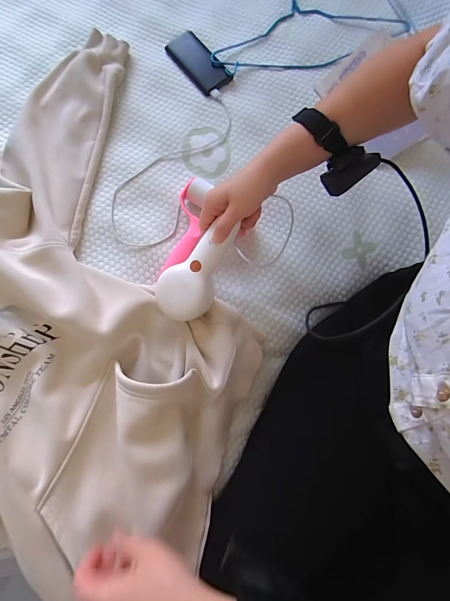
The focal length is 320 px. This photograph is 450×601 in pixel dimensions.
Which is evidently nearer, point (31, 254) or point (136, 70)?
point (31, 254)

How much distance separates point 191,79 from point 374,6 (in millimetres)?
398

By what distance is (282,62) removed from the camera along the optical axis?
0.587 metres

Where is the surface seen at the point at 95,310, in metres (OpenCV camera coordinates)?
(-0.184, 0.010, 0.450)

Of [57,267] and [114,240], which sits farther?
[114,240]

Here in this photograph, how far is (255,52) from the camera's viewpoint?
0.586m

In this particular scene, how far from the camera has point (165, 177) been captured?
1.810 feet

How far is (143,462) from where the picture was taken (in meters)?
0.429

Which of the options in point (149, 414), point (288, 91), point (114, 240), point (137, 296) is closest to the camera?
point (149, 414)

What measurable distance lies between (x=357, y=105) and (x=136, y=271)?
1.268 ft

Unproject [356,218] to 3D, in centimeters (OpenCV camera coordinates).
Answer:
(22.6, -14.8, 55.8)

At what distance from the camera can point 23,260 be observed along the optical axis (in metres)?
0.448

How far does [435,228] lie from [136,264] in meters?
0.518

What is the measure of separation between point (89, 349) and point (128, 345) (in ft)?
0.176

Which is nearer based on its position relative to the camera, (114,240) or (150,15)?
(114,240)

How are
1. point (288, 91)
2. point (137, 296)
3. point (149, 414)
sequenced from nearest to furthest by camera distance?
point (149, 414) < point (137, 296) < point (288, 91)

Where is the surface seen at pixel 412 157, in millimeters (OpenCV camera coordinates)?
(341, -267, 578)

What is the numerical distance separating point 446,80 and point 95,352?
0.484m

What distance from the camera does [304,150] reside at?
37.0 centimetres

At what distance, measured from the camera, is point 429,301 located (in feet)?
0.892

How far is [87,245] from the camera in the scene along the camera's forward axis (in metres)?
0.526

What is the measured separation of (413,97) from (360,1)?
52.5 cm

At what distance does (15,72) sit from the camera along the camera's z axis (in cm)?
56.6
